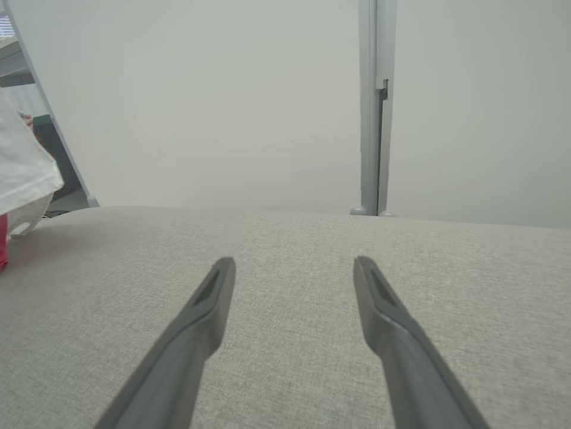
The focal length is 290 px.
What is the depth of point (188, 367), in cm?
6.7
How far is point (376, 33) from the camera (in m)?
0.519
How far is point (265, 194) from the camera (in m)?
0.773
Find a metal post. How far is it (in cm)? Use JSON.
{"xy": [372, 106], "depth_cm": 58.6}
